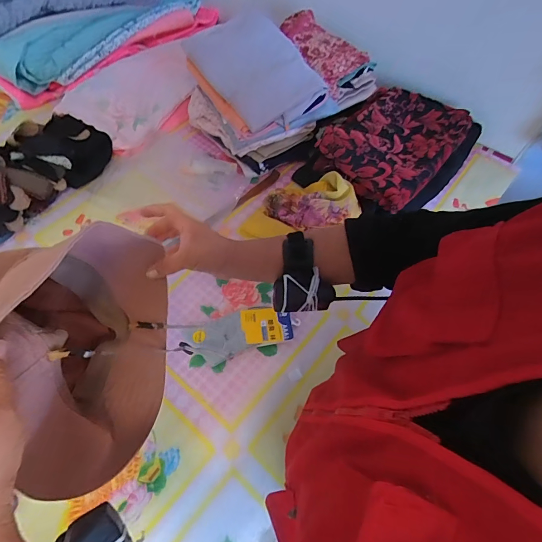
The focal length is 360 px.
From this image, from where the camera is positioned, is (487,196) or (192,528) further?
(487,196)

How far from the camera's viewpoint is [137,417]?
0.433 meters

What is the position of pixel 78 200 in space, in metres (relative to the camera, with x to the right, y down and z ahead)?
(-0.472, -0.174, 0.879)

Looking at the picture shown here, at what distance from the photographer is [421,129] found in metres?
0.896

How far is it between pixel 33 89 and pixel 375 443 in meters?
1.256

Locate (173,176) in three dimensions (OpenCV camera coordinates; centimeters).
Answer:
(-24.4, -23.5, 89.6)

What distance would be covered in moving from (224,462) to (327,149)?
66.7 cm

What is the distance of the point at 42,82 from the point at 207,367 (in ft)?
3.143

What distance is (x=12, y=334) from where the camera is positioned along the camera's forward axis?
266mm

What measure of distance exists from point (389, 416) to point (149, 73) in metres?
1.158

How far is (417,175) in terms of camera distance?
0.793 meters

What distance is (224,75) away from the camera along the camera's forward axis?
87.1cm

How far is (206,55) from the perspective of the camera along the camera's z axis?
33.41 inches

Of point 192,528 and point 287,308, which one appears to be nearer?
point 287,308

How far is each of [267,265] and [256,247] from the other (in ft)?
0.084

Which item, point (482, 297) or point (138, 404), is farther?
point (138, 404)

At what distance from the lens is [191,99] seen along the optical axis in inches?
37.18

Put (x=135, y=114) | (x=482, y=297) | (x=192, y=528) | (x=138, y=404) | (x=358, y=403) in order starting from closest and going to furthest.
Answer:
(x=482, y=297), (x=358, y=403), (x=138, y=404), (x=192, y=528), (x=135, y=114)

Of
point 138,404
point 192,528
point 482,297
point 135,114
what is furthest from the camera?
point 135,114

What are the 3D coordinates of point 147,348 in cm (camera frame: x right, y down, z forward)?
(-16.4, 10.3, 47.5)

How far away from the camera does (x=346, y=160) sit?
0.797 meters

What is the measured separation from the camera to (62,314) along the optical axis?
39.2 centimetres

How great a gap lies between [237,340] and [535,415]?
0.535 metres
